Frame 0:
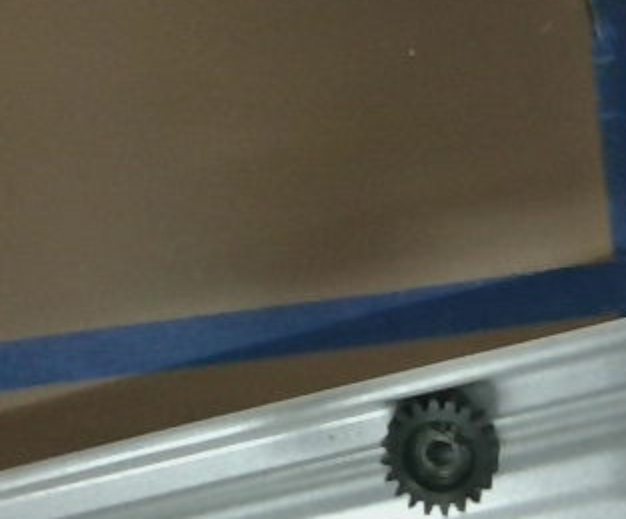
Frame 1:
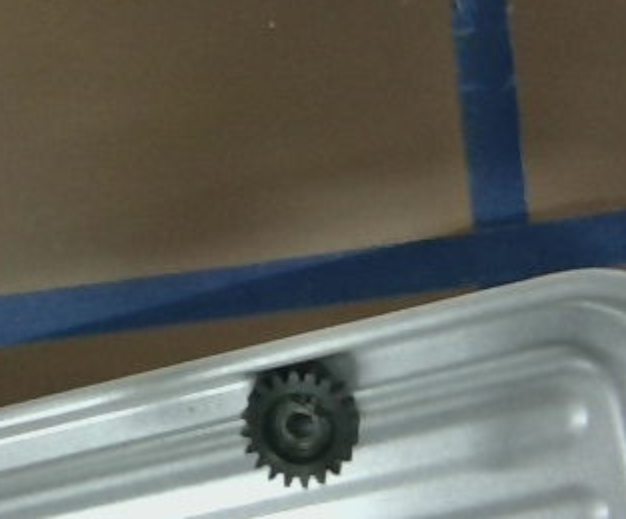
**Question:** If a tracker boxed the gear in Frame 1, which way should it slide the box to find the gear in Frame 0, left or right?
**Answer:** Right

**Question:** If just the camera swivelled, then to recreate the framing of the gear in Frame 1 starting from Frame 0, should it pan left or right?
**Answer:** Right

